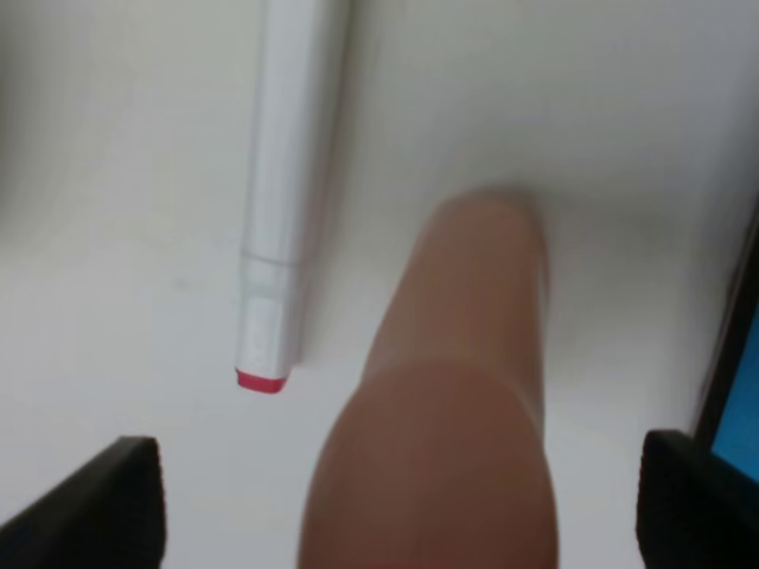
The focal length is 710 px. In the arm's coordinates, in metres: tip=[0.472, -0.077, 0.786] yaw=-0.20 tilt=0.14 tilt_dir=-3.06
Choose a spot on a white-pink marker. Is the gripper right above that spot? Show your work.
White-pink marker: pixel (304, 30)
Spot straight below the gripper: (428, 318)
Error right in the picture ≈ -0.025 m
Error up in the picture ≈ 0.065 m
Picture right, in the arm's axes = (cos(yaw), sin(yaw)) = (cos(-0.20), sin(-0.20)) = (0.980, -0.199)
Picture up, in the arm's axes = (-sin(yaw), cos(yaw)) = (0.199, 0.980)
Move = error right × picture right + error up × picture up = -0.025 × (0.980, -0.199) + 0.065 × (0.199, 0.980) = (-0.012, 0.069) m
New position = tip + move = (0.472, -0.077) + (-0.012, 0.069) = (0.460, -0.008) m
Distance to move = √((-0.012)² + 0.069²) = 0.070 m
Lined up (within 0.02 m)? 0.070 ≥ 0.02, so no
